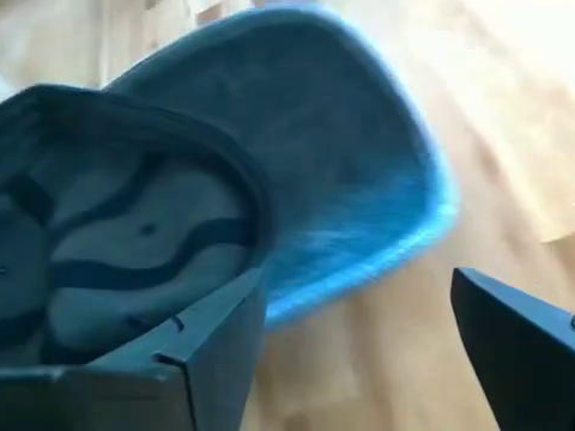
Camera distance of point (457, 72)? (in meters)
approximately 0.181 m
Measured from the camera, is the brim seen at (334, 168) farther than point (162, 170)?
no
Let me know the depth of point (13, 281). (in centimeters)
approximately 20.7 cm
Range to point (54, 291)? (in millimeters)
approximately 200 mm
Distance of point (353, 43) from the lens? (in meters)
approximately 0.177 m
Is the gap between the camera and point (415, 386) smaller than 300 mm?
yes
